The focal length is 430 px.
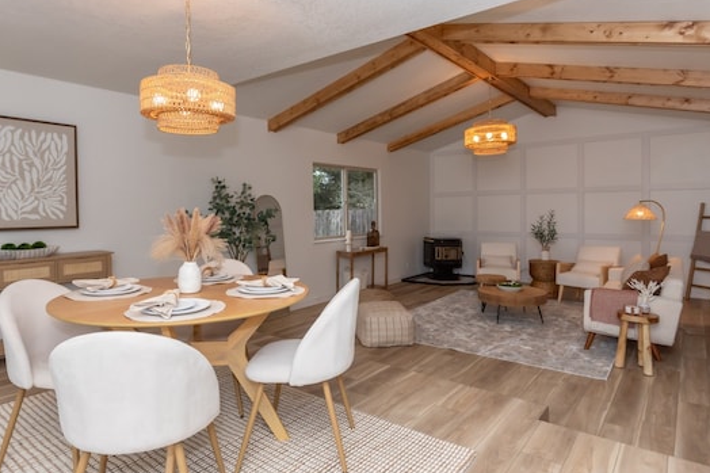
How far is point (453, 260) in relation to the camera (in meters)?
8.22

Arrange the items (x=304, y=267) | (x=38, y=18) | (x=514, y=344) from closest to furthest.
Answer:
(x=38, y=18)
(x=514, y=344)
(x=304, y=267)

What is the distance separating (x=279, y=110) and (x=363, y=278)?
2.70 meters

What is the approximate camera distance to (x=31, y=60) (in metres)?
3.37

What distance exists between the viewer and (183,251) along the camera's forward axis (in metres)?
2.35

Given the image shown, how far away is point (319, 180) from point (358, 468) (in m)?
5.05

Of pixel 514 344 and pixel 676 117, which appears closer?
pixel 514 344

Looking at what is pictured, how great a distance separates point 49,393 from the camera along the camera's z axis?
297 cm

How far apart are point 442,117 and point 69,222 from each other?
5.73 meters

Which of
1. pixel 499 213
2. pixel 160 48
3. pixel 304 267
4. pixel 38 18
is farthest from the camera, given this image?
pixel 499 213

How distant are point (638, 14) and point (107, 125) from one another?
4.60 meters

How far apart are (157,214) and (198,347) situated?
2.70 metres

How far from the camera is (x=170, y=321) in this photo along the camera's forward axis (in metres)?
1.77

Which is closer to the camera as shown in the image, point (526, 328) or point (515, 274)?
point (526, 328)

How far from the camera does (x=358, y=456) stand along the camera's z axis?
7.30ft

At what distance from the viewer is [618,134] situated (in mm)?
7354

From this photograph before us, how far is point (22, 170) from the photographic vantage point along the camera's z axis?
11.8ft

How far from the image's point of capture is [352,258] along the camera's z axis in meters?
6.84

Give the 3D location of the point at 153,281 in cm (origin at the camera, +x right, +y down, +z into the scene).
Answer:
(-136, 30, 283)

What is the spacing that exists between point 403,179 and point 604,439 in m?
6.39

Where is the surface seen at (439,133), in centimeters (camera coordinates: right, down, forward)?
(154, -189, 820)

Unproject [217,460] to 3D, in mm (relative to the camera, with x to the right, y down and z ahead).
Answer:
(-647, 1050, 1973)

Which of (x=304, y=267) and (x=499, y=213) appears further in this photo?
(x=499, y=213)
